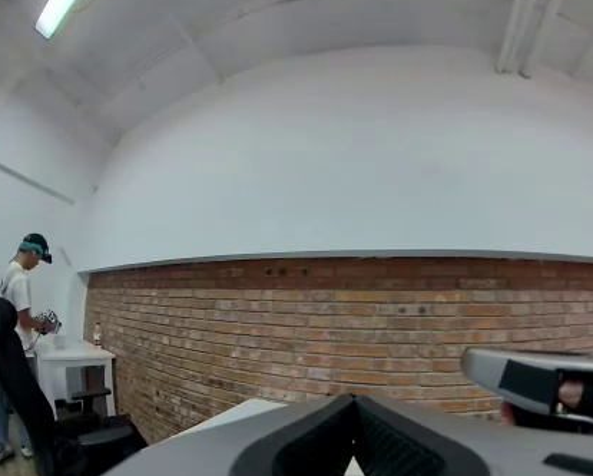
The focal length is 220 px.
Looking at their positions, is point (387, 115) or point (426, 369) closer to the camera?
point (426, 369)

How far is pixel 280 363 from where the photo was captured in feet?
3.005

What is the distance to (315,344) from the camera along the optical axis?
2.903 ft

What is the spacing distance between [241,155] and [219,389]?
4.266 feet

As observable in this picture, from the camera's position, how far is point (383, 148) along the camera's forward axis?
963 mm

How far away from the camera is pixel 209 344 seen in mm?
1107

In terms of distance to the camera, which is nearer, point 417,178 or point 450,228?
point 450,228

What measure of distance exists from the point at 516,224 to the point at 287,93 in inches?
59.75

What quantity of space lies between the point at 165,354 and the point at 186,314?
1.083 feet

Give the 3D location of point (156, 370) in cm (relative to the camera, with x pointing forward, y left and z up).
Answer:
(121.5, 98.5, -80.8)

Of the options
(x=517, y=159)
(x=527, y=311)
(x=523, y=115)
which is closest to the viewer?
(x=527, y=311)

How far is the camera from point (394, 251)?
79.3cm

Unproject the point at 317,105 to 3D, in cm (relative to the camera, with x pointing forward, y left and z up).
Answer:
(124.8, -9.1, 79.2)

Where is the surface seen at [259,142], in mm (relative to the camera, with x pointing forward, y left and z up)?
(1287, 222, 554)

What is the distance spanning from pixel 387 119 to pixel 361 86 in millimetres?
362

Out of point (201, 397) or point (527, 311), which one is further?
point (201, 397)

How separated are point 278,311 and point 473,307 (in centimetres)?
90.1

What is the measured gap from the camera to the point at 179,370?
113.6 centimetres

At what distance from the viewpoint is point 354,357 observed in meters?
0.797

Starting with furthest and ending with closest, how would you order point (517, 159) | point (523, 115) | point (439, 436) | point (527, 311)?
point (523, 115)
point (517, 159)
point (527, 311)
point (439, 436)

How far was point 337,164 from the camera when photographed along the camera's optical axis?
101.9cm

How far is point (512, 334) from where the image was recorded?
557mm

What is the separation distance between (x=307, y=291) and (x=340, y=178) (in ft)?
1.783
